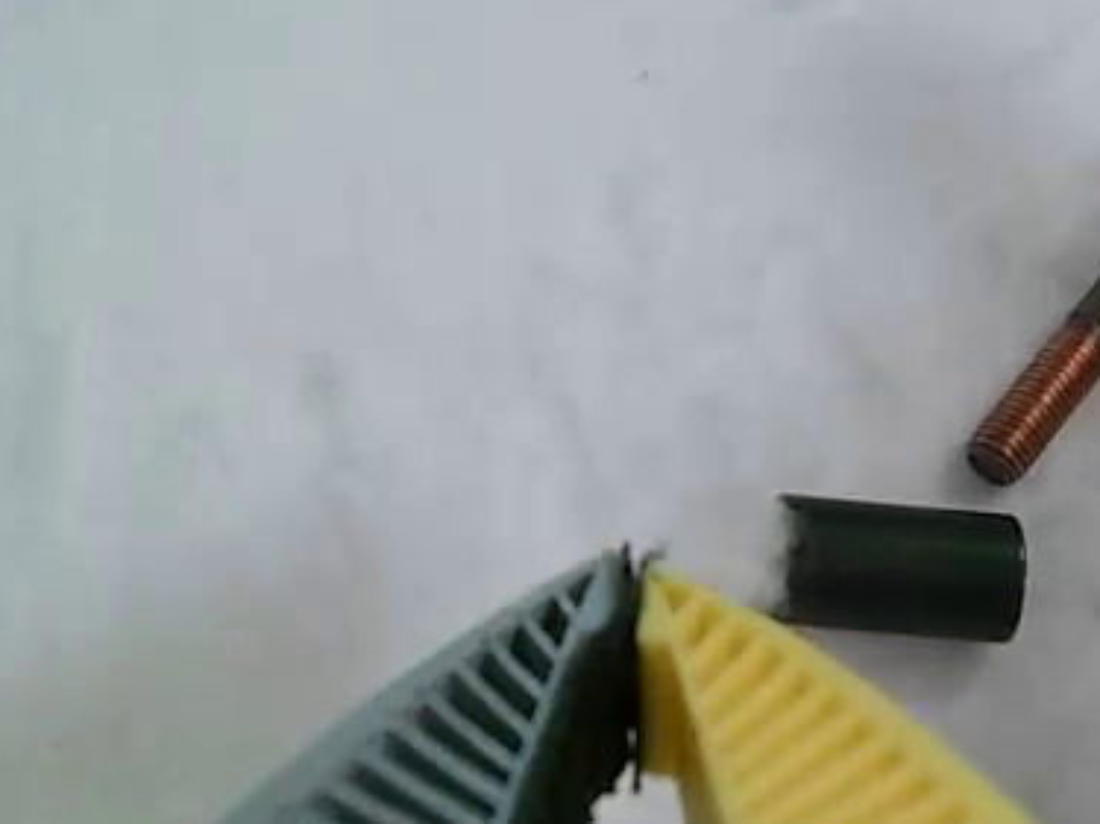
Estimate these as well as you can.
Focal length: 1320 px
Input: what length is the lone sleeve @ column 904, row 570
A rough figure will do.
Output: Best guess, 3 cm.
